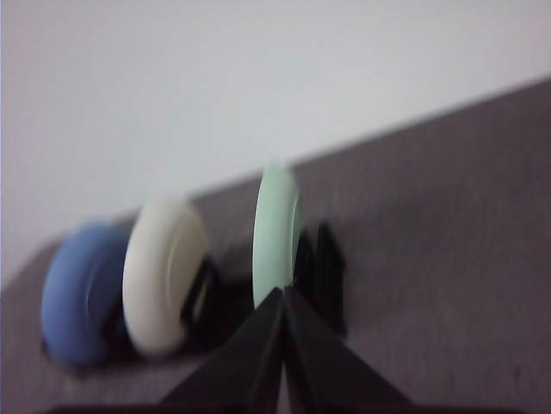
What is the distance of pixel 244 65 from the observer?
2.350 feet

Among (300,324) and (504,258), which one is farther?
(504,258)

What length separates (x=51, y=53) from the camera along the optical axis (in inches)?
28.74

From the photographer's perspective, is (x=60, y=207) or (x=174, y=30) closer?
(x=174, y=30)

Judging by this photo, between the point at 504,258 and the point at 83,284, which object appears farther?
the point at 83,284

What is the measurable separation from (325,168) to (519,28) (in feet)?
1.257

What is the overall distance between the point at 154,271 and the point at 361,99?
0.510 meters

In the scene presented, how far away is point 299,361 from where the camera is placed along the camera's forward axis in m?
0.085

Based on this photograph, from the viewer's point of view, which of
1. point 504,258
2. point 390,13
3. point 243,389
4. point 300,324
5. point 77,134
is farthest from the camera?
point 77,134

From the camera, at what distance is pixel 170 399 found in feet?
0.224

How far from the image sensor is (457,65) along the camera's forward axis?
67.4cm

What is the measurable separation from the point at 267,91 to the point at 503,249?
0.493m

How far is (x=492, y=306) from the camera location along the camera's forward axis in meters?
0.380

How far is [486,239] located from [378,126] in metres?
0.369

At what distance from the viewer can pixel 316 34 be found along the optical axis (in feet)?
2.201

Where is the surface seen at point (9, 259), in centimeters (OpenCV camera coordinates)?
(-76.7, 14.9, 109.7)

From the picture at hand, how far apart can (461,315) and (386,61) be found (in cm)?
46.8

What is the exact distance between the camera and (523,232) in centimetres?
43.2

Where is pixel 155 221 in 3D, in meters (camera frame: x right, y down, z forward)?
(-0.134, 0.016, 0.410)

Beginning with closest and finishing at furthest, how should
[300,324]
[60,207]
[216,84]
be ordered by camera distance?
[300,324], [216,84], [60,207]

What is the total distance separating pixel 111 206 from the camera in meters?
0.953

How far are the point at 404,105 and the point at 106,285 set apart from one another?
58.2 cm

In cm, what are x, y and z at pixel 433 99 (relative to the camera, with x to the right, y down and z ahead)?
(27.4, -19.4, 71.3)
